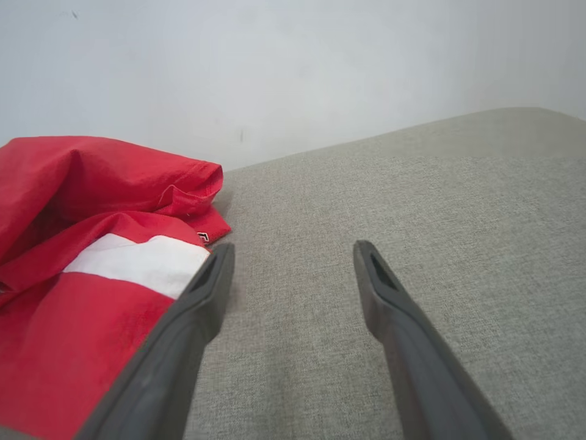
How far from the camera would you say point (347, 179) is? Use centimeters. 29.9
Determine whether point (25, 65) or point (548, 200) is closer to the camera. point (548, 200)
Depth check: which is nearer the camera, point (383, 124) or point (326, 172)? point (326, 172)
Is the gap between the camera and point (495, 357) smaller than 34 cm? Yes.
